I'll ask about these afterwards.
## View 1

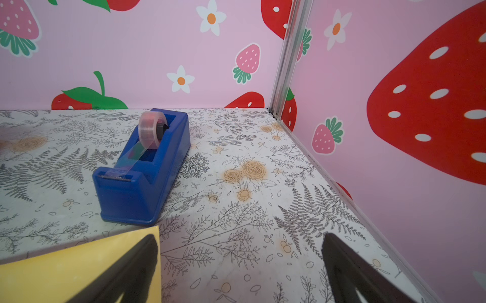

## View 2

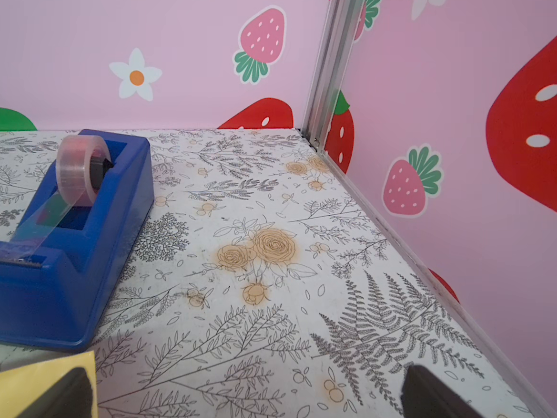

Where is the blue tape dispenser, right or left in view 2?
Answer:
Left
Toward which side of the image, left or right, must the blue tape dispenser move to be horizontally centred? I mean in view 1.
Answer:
Right
